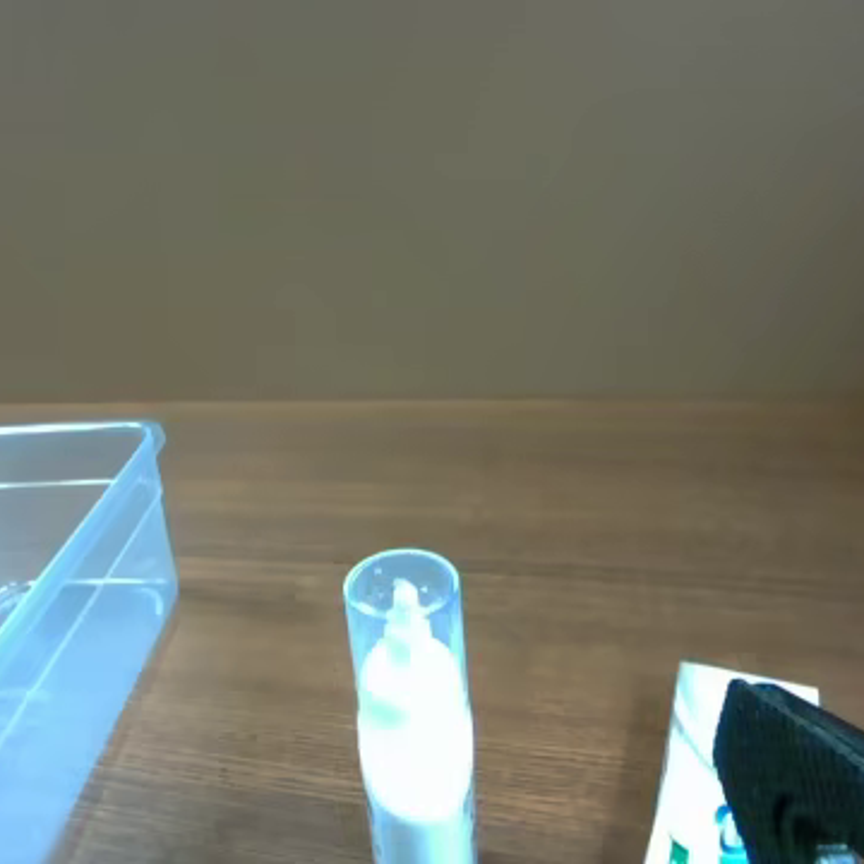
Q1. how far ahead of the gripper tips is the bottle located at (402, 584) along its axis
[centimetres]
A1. about 8.9 cm

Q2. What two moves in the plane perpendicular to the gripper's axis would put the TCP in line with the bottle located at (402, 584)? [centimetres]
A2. 0.9 cm right / 4.4 cm down

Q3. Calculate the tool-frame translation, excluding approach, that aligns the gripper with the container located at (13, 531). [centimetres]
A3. 19.6 cm left / 15.8 cm down

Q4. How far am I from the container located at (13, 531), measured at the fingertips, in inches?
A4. about 15.2 in

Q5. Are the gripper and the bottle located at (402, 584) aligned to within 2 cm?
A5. nope

